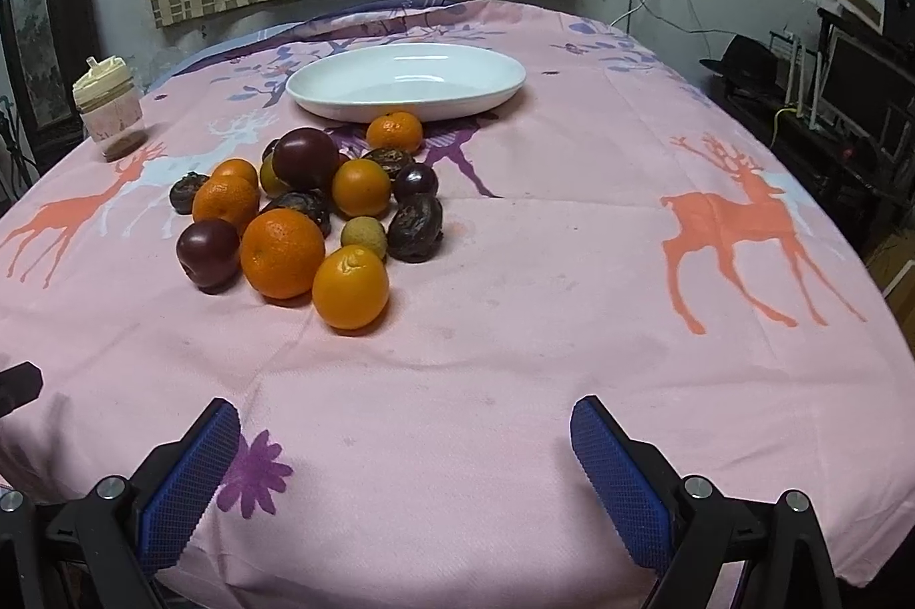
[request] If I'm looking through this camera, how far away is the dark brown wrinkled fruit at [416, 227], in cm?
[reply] around 21.4 cm
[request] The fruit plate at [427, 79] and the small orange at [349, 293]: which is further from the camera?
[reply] the fruit plate
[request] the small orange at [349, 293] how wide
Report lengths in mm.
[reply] around 36 mm
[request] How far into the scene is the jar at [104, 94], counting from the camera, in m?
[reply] around 0.349 m
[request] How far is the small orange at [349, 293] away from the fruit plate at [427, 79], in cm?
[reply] around 37.3 cm
